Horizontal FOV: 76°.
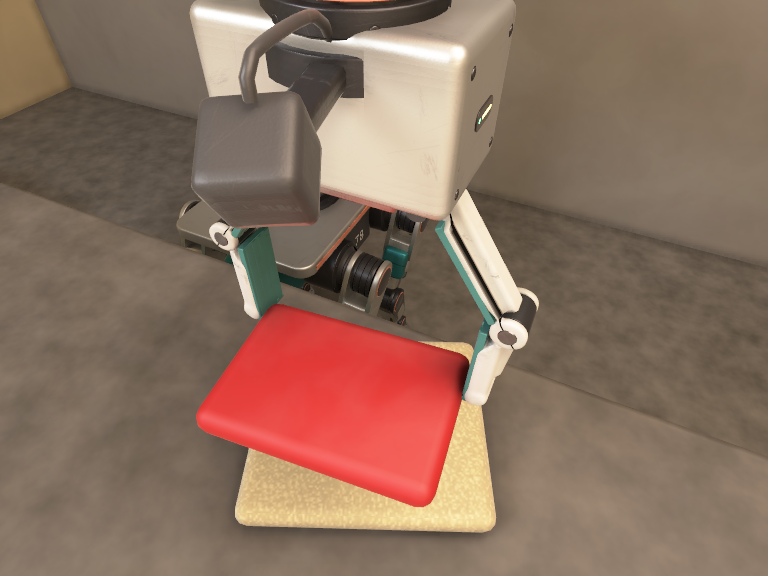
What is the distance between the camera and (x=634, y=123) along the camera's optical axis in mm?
1584

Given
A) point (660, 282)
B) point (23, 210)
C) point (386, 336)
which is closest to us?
point (386, 336)

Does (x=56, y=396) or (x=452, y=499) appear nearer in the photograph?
(x=452, y=499)

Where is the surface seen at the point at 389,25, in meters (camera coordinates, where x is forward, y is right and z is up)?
(0.144, 0.002, 0.076)

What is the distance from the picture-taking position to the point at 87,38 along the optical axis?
93.64 inches

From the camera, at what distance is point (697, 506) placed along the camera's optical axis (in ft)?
1.17

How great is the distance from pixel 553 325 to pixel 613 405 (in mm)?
1133

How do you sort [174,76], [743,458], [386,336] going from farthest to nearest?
1. [174,76]
2. [743,458]
3. [386,336]

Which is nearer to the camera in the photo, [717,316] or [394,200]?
[394,200]

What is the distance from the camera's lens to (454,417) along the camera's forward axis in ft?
0.84

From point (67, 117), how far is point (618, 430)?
2819 mm

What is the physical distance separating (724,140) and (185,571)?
177.9 cm

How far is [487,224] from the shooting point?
1851mm

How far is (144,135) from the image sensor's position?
90.36 inches

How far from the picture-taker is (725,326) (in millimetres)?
1507

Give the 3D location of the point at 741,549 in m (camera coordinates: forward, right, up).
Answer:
(0.337, 0.243, -0.178)

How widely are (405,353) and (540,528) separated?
175 mm

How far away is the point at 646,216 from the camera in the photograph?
1765 mm

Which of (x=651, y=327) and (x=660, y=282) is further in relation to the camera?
(x=660, y=282)

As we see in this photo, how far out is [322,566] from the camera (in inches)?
12.84

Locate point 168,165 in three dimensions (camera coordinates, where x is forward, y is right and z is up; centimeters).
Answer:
(211.4, -92.2, 52.4)

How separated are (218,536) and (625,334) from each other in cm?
141.5

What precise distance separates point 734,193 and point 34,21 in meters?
3.09
